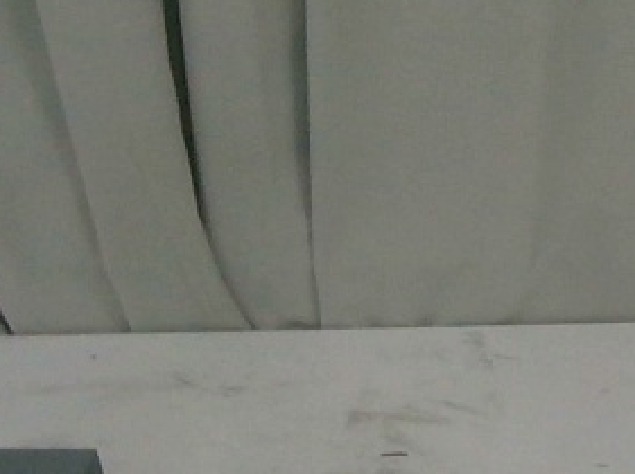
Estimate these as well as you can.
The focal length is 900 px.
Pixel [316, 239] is 3.1 in above the table.
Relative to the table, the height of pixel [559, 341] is 0.0 in.
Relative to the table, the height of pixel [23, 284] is 1.9 in.
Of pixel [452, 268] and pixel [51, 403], pixel [452, 268] is higher.
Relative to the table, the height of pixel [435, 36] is 8.3 in.
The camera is 12.9 in above the table.
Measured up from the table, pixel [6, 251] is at 3.0 in.
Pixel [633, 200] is 4.1 in above the table.
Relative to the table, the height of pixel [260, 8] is 9.0 in.
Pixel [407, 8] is 8.9 in above the table.
